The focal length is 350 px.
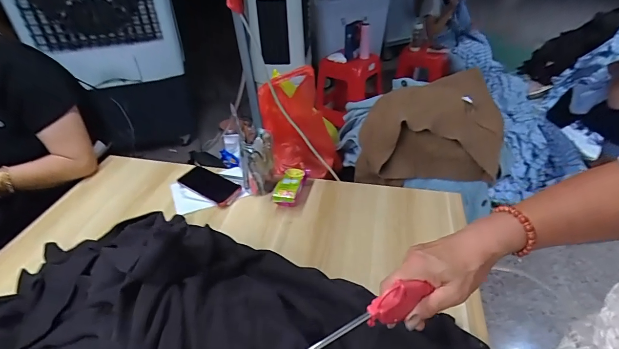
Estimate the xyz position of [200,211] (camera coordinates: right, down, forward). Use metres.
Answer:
(-0.257, 0.088, 0.836)

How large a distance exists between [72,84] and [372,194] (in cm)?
91.1

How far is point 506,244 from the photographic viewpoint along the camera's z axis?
36.6cm

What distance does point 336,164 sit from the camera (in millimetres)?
1122

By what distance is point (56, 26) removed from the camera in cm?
165.7

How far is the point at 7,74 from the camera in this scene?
824 millimetres

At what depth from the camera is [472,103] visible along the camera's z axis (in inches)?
36.57

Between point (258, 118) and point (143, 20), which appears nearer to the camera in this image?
point (258, 118)

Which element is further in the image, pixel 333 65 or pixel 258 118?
pixel 333 65

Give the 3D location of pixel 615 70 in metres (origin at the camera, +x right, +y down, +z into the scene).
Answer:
(1.420, -0.483, 1.640)

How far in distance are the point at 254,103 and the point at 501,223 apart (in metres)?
0.583

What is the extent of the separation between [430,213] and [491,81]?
7.034 feet

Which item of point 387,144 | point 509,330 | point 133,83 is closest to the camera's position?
point 387,144

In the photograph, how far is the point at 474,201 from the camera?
103.4 cm

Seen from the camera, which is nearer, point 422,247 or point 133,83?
point 422,247

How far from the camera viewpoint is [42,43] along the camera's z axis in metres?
1.675

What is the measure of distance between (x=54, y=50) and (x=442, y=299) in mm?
2048

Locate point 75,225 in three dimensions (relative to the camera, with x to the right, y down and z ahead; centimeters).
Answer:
(-50.5, 11.0, 76.3)

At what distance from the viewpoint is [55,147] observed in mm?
887

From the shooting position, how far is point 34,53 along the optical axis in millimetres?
894

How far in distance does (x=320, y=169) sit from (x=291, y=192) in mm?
267

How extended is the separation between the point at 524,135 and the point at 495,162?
48.16 inches

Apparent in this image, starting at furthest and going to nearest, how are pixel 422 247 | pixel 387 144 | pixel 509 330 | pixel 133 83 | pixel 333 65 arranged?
pixel 333 65 → pixel 133 83 → pixel 509 330 → pixel 387 144 → pixel 422 247
